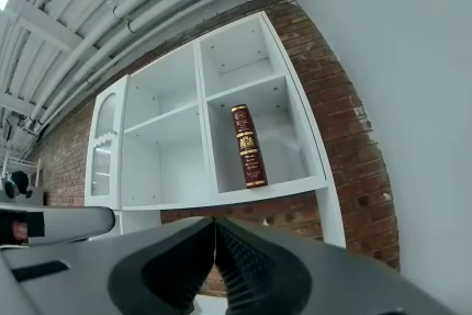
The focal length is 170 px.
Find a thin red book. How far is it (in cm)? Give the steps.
Position in the image: (248, 146)
Opposite edges: (239, 106), (257, 186)
Apparent span = √((257 - 239)² + (186 - 106)²) = 82 px
Actual span ≈ 21.6 cm
Distance = focal length · actual span / apparent span = 170 · 21.6 / 82 = 44.8 cm
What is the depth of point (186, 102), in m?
0.88
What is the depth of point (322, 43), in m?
0.73
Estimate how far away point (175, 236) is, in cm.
8.0
